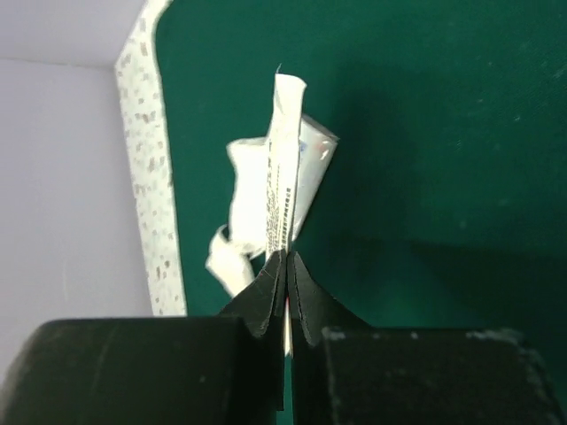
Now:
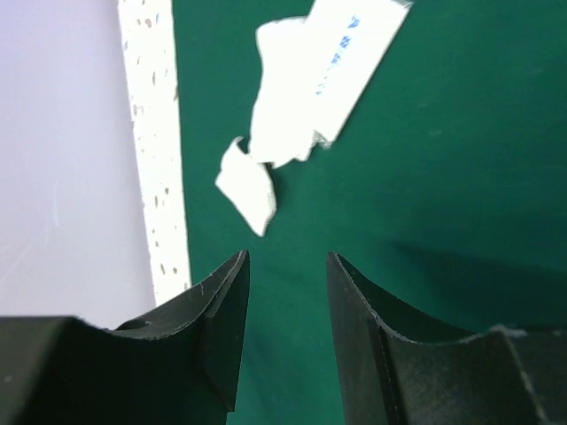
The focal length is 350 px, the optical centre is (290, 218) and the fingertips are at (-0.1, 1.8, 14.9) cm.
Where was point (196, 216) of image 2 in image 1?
[192, 291]
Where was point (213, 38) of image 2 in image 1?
[198, 141]
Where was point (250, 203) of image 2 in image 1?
[235, 285]
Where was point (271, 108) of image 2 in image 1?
[247, 207]
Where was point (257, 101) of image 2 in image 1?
[234, 201]
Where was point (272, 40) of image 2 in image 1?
[240, 155]
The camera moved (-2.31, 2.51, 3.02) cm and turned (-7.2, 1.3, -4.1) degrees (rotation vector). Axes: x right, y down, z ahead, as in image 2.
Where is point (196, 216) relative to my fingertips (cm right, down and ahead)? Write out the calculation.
In image 1: (192, 291)
Lens distortion: small
With the camera's turn undone = (192, 291) rotated by (7.2, -1.3, 4.1) degrees = (182, 239)
Disparity in y = 239 - 216 = 23 px
Pixels from centre = 239 - 218 = 21 px
Depth = (focal length * move down - pixels from centre * move ahead) / disparity = (350 * 2.51 - 21 * 3.02) / 23 = (878.5 - 63.42) / 23 = 815.08 / 23 = 35.4 cm
Right of the camera = (x - centre x) * depth / focal length = (196 - 290) * 35.4 / 350 = -9.5 cm
Down from the camera = (y - centre y) * depth / focal length = (216 - 218) * 35.4 / 350 = -0.2 cm
Offset = (right, down, depth) - fingertips = (-9.5, -0.2, 35.4) - (-0.1, 1.8, 14.9) = (-9.4, -2.0, 20.5) cm
Would the fingertips close on that exact spot? no
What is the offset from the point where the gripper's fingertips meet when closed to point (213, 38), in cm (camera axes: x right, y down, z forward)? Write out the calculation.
In image 1: (198, 141)
Lens distortion: small
With the camera's turn undone = (198, 141) rotated by (7.2, -1.3, 4.1) degrees = (193, 86)
Disparity in y = 86 - 38 = 48 px
Pixels from centre = 86 - 218 = -132 px
Depth = (focal length * move down - pixels from centre * move ahead) / disparity = (350 * 2.51 - (-132) * 3.02) / 48 = (878.5 - (-398.64)) / 48 = 1277.14 / 48 = 26.6 cm
Right of the camera ~ -5.9 cm
Down from the camera ~ -13.8 cm
Offset = (right, down, depth) - fingertips = (-5.9, -13.8, 26.6) - (-0.1, 1.8, 14.9) = (-5.8, -15.6, 11.7) cm
Would the fingertips close on that exact spot? no
